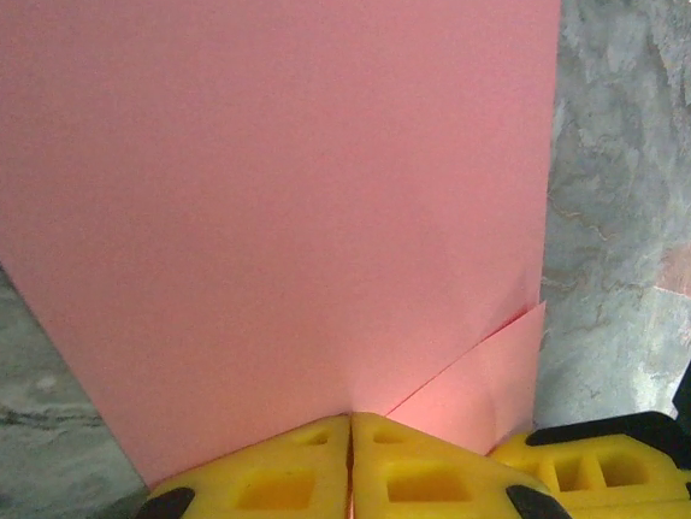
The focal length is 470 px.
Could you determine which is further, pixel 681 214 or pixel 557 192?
pixel 681 214

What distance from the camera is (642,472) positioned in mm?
118

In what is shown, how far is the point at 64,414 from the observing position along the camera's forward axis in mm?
55

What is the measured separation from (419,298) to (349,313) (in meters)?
0.02

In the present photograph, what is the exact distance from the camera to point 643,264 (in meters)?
0.20

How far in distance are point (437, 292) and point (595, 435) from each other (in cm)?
7.2

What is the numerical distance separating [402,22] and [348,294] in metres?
0.04

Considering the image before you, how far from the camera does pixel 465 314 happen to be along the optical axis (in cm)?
11.1

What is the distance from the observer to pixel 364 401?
94 mm

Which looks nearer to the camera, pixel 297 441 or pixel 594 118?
pixel 297 441

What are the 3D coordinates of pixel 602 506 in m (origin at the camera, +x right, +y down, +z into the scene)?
(0.062, 0.059, 0.112)

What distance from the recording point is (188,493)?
0.203 feet

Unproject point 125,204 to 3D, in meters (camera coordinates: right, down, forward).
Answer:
(-0.025, -0.006, 0.052)

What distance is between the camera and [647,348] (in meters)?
0.26

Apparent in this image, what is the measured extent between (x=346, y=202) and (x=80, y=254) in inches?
1.52

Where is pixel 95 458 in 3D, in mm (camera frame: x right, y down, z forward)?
(-32, 25, 59)

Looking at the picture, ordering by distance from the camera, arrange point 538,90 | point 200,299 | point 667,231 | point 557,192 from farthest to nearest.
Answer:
point 667,231 > point 557,192 > point 538,90 > point 200,299

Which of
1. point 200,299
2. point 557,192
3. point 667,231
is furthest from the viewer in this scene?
point 667,231

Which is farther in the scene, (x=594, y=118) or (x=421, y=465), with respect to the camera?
(x=594, y=118)

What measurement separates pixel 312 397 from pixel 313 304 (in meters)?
0.02

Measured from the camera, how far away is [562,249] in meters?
0.14

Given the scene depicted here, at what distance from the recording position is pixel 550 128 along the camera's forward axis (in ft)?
0.37

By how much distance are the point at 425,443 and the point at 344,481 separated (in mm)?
16
